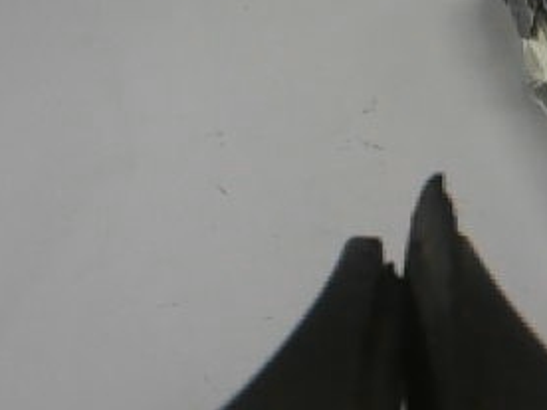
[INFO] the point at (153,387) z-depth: 36 cm
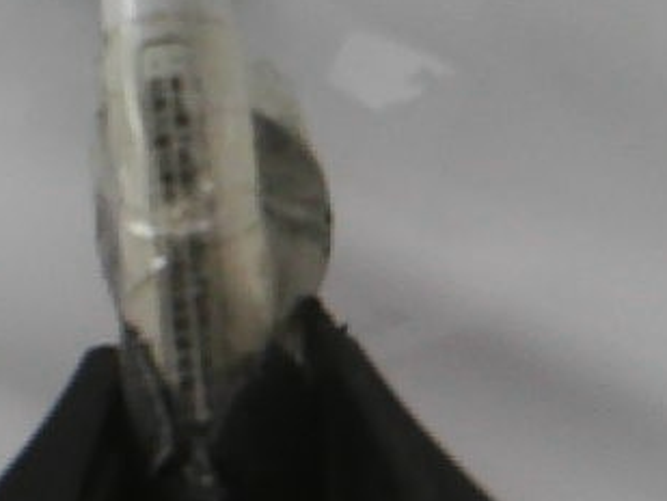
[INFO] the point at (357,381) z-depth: 10 cm
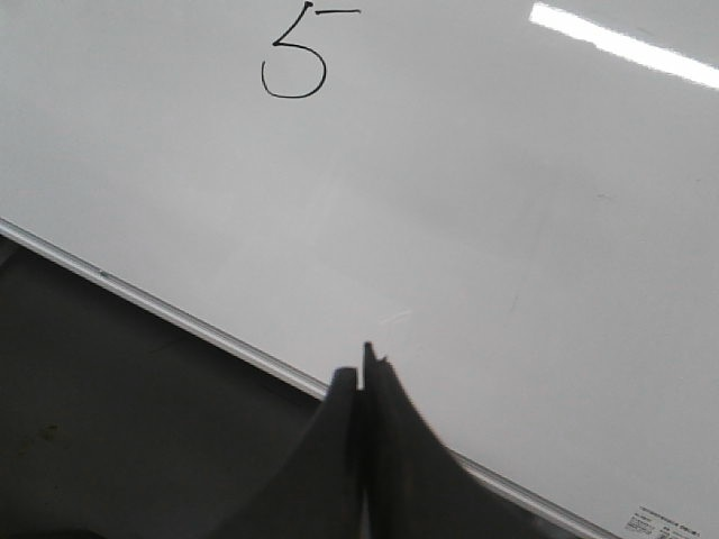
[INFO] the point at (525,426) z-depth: 44 cm
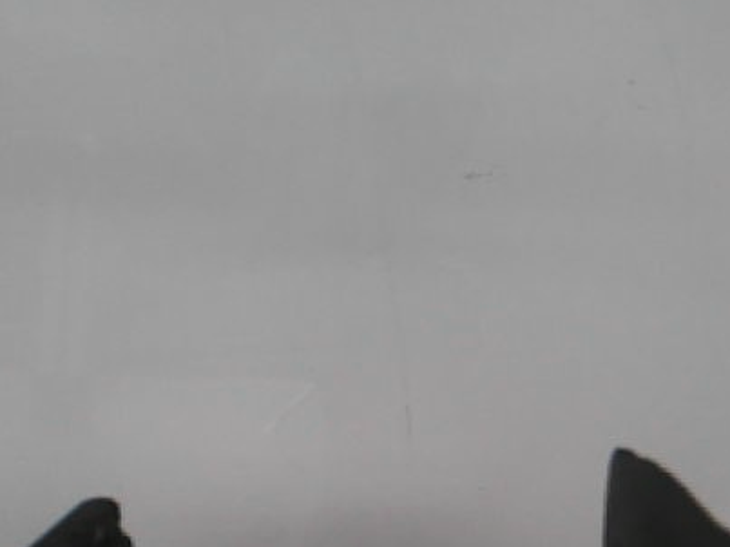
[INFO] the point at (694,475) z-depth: 33 cm
